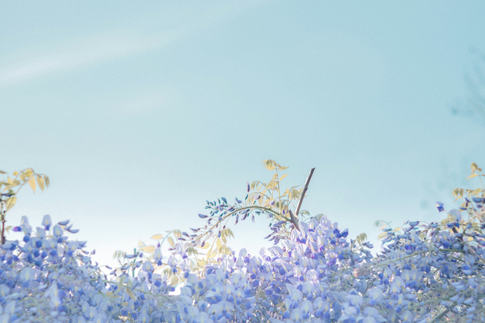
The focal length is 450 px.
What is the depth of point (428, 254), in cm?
66.9
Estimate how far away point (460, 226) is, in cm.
66.8
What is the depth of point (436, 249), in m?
0.660
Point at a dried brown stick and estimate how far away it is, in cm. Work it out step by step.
Pixel: (304, 191)
Opposite edges: (295, 215), (314, 167)
Apparent size = sqrt((314 - 295)**2 + (215 - 167)**2) = 52 px
Real size ~ 9.5 cm
Depth = focal length * real size / apparent size = 450 * 9.5 / 52 = 82.2 cm
